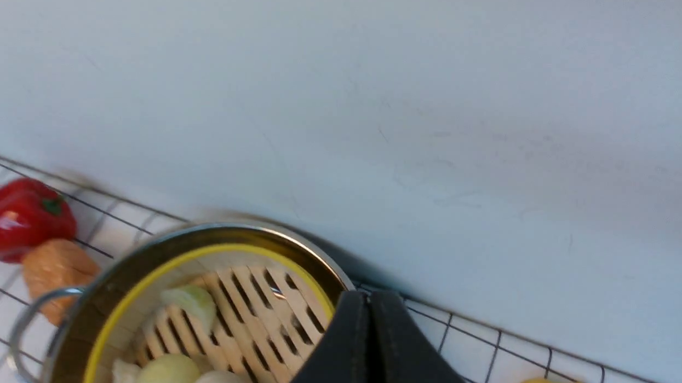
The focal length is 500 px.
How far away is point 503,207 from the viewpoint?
0.304m

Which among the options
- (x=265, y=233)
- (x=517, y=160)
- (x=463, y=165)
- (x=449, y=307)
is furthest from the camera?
(x=449, y=307)

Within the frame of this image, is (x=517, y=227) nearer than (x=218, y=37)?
No

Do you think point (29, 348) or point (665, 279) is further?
point (29, 348)

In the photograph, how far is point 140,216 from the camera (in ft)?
1.860

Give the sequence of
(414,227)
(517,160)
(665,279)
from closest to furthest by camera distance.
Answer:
(517,160), (665,279), (414,227)

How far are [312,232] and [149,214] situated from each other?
0.221 meters

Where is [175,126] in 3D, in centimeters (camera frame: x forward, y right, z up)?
(37.4, -12.3, 4.9)

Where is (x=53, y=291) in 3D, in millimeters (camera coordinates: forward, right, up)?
(467, -266, -93)

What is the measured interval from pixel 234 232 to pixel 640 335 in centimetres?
34.8

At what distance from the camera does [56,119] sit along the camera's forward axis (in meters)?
0.446

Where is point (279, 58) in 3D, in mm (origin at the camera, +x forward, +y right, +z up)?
(264, -33, 70)

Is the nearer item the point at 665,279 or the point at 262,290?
the point at 665,279

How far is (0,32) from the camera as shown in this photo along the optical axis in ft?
1.151

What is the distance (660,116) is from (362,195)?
0.197m

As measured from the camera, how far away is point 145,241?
0.462 meters

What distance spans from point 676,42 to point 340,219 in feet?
0.899

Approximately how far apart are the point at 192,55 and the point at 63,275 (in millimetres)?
305

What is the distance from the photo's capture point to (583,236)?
0.977 ft

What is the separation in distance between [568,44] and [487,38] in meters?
0.031

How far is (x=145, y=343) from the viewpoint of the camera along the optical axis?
463mm

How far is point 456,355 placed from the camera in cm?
46.8

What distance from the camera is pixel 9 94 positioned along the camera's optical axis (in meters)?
0.437
